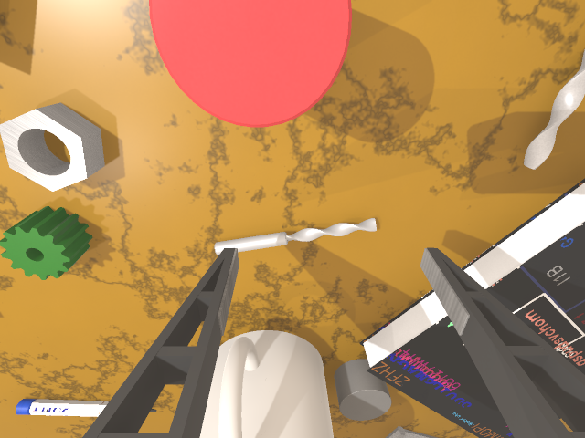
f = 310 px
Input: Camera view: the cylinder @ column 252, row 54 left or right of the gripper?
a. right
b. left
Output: b.
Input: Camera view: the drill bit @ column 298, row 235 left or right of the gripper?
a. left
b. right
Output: a.
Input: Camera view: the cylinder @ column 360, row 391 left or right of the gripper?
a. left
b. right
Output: b.
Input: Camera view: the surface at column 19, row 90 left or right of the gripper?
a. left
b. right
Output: a.
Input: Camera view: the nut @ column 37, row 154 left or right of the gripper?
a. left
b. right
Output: a.
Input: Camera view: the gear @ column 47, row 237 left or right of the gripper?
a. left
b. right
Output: a.
